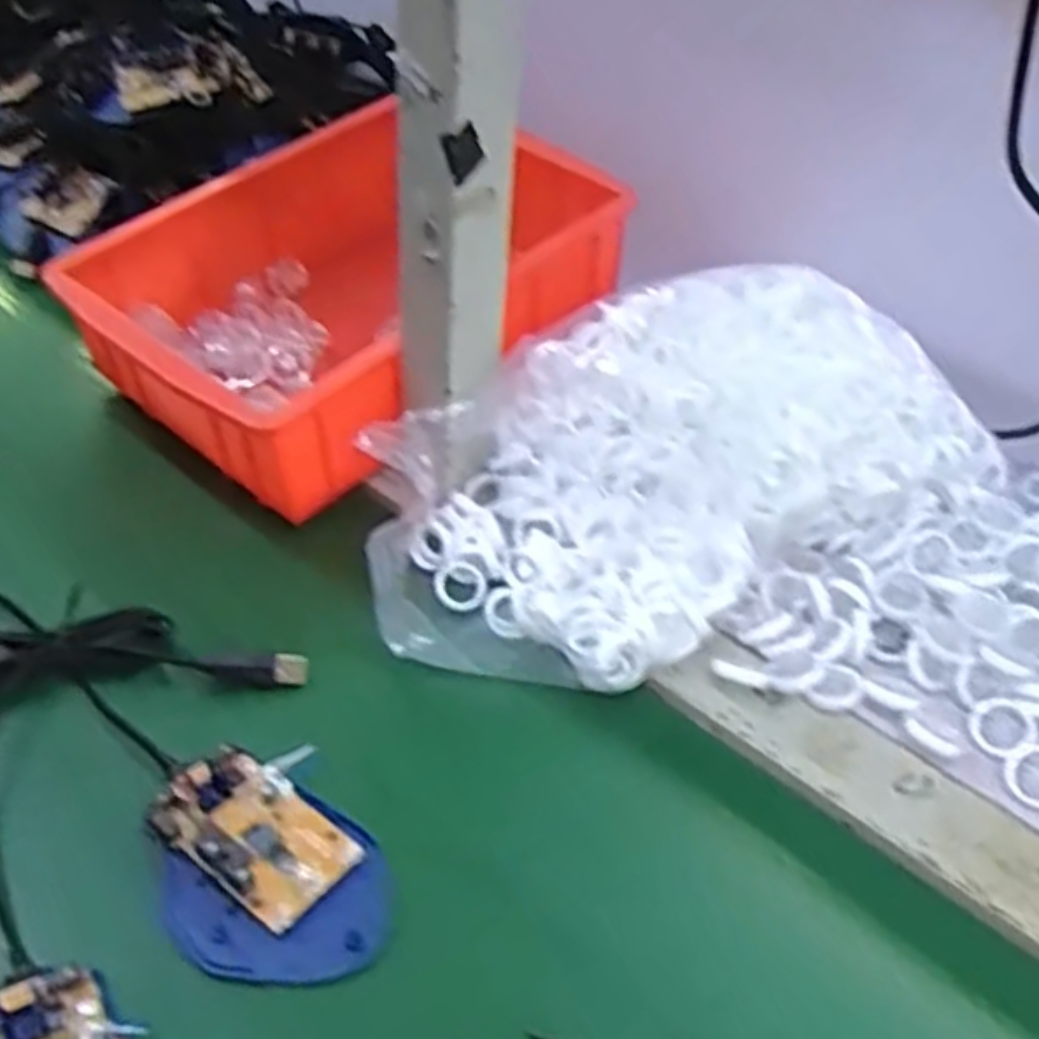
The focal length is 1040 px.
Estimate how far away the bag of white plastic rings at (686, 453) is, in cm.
54.2
